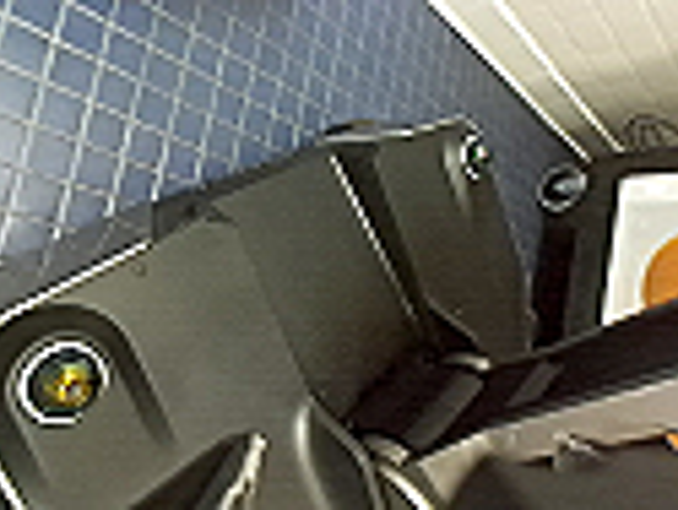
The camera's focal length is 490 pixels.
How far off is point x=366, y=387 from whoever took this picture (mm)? Maybe 543mm.
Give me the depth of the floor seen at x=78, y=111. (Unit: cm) Close to 59.1cm.
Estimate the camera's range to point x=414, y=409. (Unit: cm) The camera is 50.3cm from point x=414, y=409.
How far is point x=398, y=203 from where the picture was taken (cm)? Estimated at 57.2cm.
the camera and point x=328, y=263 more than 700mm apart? No.
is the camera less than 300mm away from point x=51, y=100 No.
